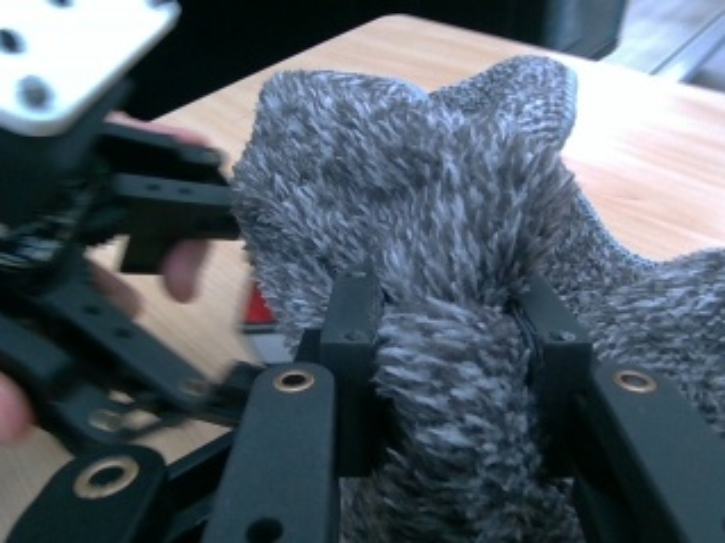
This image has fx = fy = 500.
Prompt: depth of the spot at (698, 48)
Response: 61.1 inches

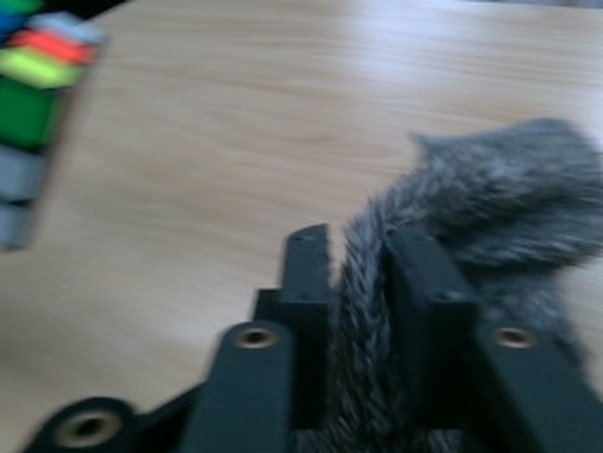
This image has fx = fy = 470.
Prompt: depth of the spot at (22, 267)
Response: 9.9 inches

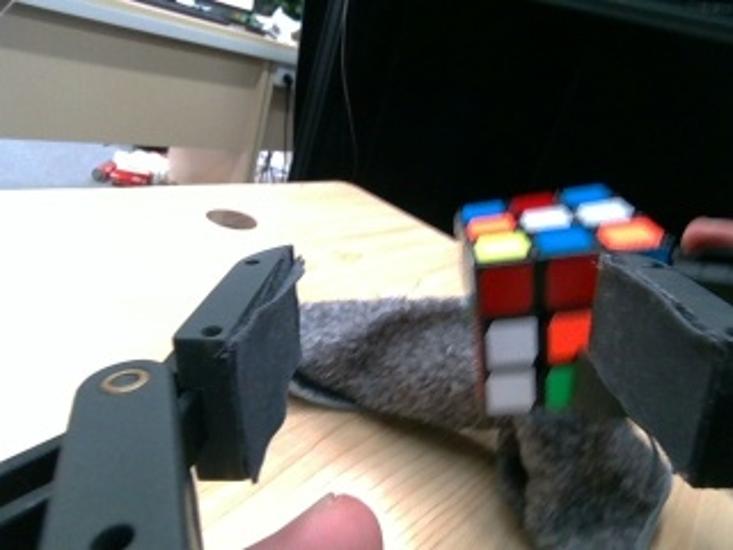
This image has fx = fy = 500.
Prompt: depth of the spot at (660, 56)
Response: 39.6 inches

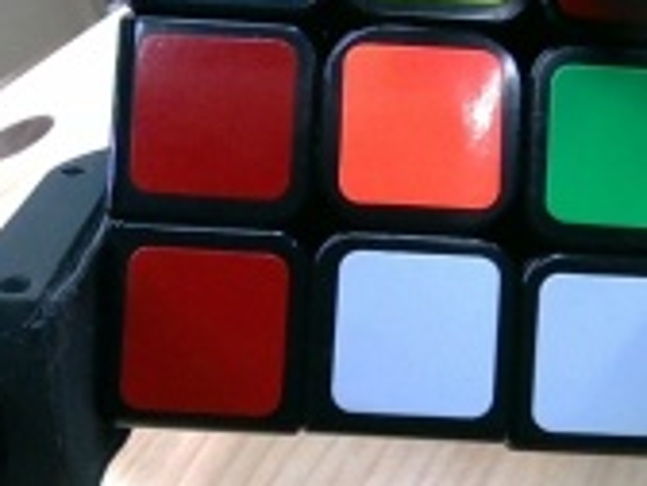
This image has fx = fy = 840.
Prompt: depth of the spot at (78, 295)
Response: 3.0 inches

